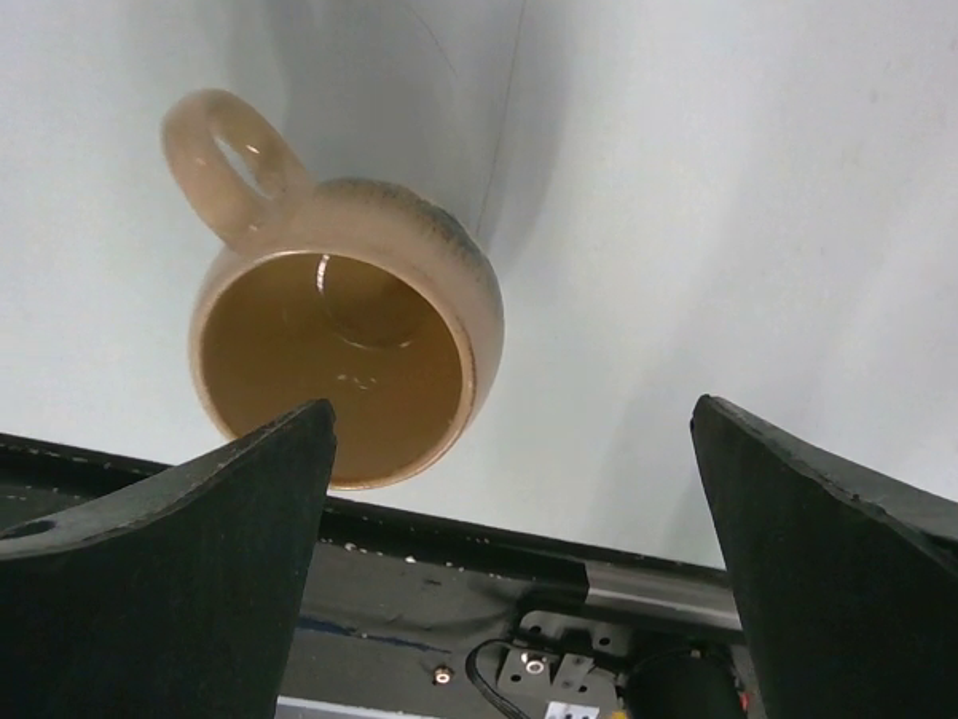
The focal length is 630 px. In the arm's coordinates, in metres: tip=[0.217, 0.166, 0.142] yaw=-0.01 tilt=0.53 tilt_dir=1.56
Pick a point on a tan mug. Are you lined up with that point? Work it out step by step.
Tan mug: pixel (348, 295)
Going straight down, the gripper lands at: (515, 275)
Error right in the picture: about -0.068 m
Error up in the picture: about -0.003 m
Picture right, in the arm's axes = (cos(yaw), sin(yaw)) = (cos(-0.01), sin(-0.01)) = (1.000, -0.010)
Picture up, in the arm's axes = (-sin(yaw), cos(yaw)) = (0.010, 1.000)
Move = error right * picture right + error up * picture up = -0.068 * (1.000, -0.010) + (-0.003) * (0.010, 1.000) = (-0.068, -0.002) m
Target = tip + move = (0.217, 0.166) + (-0.068, -0.002) = (0.149, 0.164) m
Length of the move = sqrt((-0.068)^2 + (-0.002)^2) = 0.068 m
Lined up (within 0.02 m)? 0.068 >= 0.02, so no
